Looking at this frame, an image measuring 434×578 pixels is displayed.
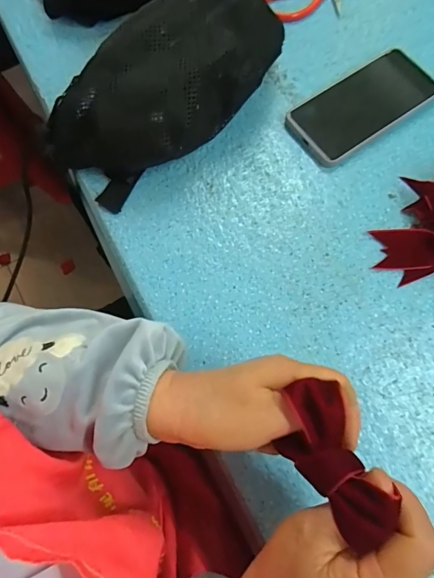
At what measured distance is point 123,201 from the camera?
1.230 feet

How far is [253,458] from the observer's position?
31.5 centimetres

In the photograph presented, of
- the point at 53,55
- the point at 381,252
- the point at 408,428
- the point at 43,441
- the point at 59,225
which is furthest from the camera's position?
the point at 59,225

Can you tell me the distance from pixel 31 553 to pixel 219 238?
0.879 ft

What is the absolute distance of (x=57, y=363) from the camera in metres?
0.258

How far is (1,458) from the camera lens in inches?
8.47

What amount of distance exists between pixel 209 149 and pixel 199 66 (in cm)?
8.8

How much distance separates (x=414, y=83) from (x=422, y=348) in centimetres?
27.9

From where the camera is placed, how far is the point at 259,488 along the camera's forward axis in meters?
0.309

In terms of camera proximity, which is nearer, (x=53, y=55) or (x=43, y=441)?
(x=43, y=441)

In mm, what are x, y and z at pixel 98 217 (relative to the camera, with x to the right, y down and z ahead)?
(-117, -72, 376)

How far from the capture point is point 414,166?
0.390 m

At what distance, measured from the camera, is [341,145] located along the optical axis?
1.252ft

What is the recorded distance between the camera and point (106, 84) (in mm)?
327

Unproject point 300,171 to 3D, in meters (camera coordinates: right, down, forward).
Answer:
(0.085, -0.121, 0.389)

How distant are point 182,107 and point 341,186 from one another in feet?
0.572

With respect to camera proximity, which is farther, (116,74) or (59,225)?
(59,225)

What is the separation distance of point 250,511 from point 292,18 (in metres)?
0.520

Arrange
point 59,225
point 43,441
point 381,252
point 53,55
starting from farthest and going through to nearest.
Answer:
1. point 59,225
2. point 53,55
3. point 381,252
4. point 43,441

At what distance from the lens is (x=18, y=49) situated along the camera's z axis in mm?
433

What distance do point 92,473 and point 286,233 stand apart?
0.880 ft

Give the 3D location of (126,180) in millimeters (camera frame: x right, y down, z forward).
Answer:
(-88, -105, 366)

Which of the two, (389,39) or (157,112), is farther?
(389,39)
